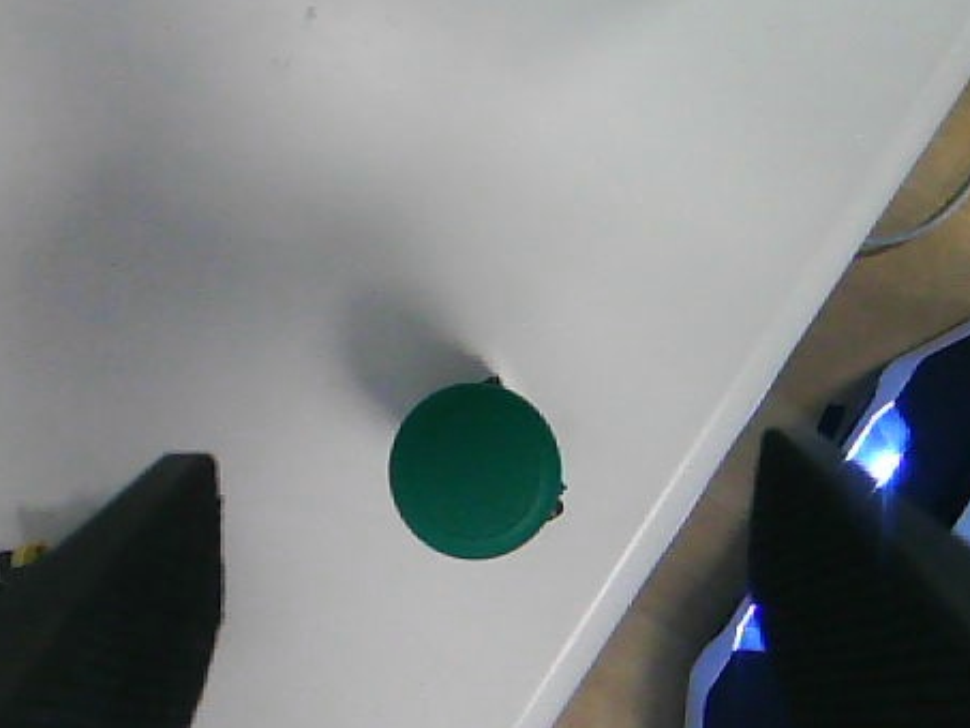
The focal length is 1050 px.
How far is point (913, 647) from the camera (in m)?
0.082
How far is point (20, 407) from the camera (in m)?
0.316
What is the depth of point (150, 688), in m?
0.094
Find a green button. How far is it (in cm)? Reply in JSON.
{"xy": [474, 450], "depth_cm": 23.0}
